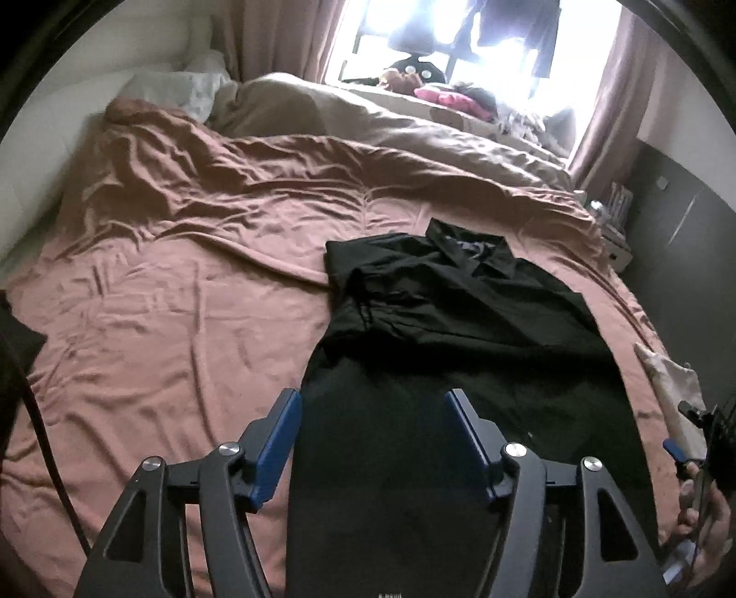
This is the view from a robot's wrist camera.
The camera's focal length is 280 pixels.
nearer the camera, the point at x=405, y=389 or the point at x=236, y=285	The point at x=405, y=389
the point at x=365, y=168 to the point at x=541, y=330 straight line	538 millimeters
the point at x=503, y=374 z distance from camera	314 millimeters
